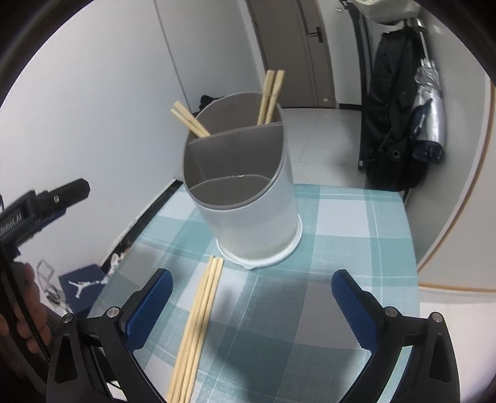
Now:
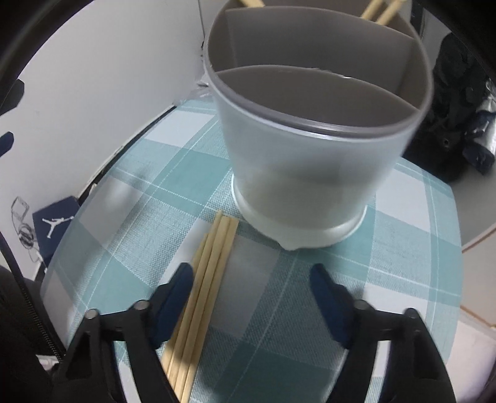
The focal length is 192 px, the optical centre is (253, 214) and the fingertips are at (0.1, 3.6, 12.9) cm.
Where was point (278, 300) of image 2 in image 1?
[249, 300]
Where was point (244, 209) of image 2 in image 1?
[223, 251]
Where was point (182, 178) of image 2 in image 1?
[188, 239]
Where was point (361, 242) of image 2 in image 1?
[303, 258]
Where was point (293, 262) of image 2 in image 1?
[256, 277]
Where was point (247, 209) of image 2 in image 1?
[225, 250]
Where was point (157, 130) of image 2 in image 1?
[166, 209]
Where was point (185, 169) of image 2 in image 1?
[189, 233]
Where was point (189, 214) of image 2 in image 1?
[195, 260]
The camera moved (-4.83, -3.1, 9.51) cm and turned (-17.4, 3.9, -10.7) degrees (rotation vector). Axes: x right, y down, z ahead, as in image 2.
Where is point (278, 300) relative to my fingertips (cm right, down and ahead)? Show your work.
Same point in image 1: (249, 300)
Lens distortion: small
Without the rotation = (249, 300) rotated by (17.4, -3.9, 10.7) degrees = (227, 234)
Shift in y = 234 - 300 = -66 px
Pixels from centre = 234 - 214 = 20 px
Depth = (focal length * move down - pixels from centre * move ahead) / shift = (192 * (-3.1) - 20 * 9.51) / (-66) = (-595.2 - 190.2) / (-66) = -785.4 / (-66) = 11.9 cm
Right of the camera: about 1.7 cm
Down from the camera: about 5.8 cm
Offset = (right, down, depth) - fingertips = (1.7, 5.8, 11.9) - (0.1, 3.6, 12.9) = (1.6, 2.2, -1.0) cm
If I closed now, would that point be between the fingertips? maybe
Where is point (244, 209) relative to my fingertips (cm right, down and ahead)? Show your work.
Same point in image 1: (223, 251)
Lens distortion: small
Without the rotation = (223, 251) rotated by (17.4, -3.9, 10.7) degrees = (209, 185)
Shift in x = 209 - 244 = -35 px
Pixels from centre = 209 - 253 = -44 px
Depth = (focal length * move right - pixels from centre * move ahead) / shift = (192 * (-4.83) - (-44) * 9.51) / (-35) = (-927.36 - (-418.44)) / (-35) = -508.92 / (-35) = 14.5 cm
Right of the camera = (x - centre x) * depth / focal length = (244 - 253) * 14.5 / 192 = -0.7 cm
Down from the camera = (y - centre y) * depth / focal length = (209 - 214) * 14.5 / 192 = -0.4 cm
Offset = (right, down, depth) - fingertips = (-0.7, -0.4, 14.5) - (0.1, 3.6, 12.9) = (-0.8, -4.0, 1.6) cm
If I closed now, would that point be between the fingertips? no
